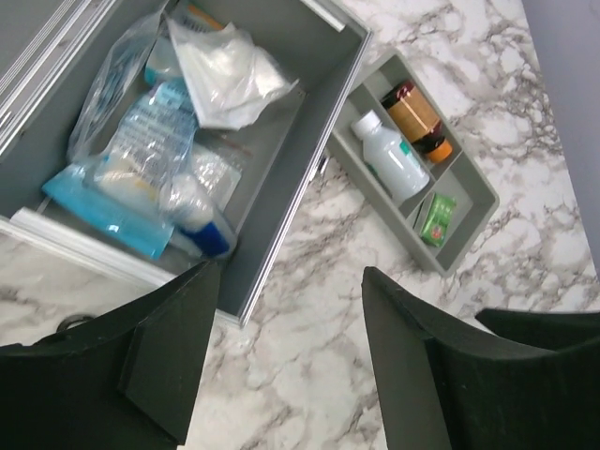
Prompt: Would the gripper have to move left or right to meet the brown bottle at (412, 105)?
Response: Right.

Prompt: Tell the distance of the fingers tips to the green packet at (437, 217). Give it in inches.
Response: About 12.9 in.

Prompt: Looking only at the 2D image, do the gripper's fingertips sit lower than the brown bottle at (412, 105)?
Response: Yes.

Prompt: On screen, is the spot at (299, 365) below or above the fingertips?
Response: Below.

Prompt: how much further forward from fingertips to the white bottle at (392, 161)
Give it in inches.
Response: About 8.7 in.

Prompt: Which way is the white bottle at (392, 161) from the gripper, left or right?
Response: Right.

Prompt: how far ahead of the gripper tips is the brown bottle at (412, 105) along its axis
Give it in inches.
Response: About 11.2 in.

